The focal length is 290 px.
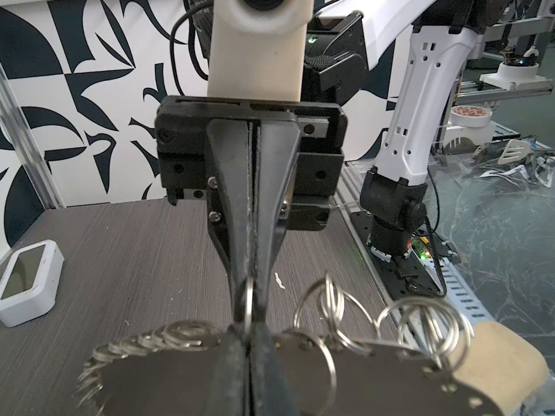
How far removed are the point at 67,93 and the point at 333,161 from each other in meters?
0.723

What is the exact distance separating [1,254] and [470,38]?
915mm

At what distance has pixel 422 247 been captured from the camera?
56.2 centimetres

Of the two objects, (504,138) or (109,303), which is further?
(504,138)

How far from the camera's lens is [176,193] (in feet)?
0.547

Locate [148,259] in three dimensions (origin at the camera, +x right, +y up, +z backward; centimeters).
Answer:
(-24.9, -9.1, -54.9)

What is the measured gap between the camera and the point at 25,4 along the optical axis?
505 millimetres

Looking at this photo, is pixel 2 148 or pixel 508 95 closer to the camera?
pixel 2 148

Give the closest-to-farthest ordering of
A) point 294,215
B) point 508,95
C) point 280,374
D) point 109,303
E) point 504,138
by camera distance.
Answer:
point 280,374, point 294,215, point 109,303, point 504,138, point 508,95

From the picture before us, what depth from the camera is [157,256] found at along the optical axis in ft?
1.817

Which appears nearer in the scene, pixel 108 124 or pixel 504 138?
pixel 108 124

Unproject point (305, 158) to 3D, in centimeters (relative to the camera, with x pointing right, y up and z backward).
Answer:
(1.5, 2.6, -16.0)

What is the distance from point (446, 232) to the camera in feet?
1.915

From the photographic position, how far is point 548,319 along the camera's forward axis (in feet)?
1.473

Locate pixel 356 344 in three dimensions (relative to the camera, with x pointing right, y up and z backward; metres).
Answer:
(0.024, -0.039, -0.098)

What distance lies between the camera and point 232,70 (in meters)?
0.135

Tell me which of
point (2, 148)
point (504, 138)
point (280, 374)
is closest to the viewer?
point (280, 374)

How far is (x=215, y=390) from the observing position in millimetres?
69

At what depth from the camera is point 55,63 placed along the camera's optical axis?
0.572m

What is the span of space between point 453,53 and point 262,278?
40.1 centimetres

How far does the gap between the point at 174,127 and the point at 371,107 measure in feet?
2.253

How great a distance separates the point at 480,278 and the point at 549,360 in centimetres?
11.7
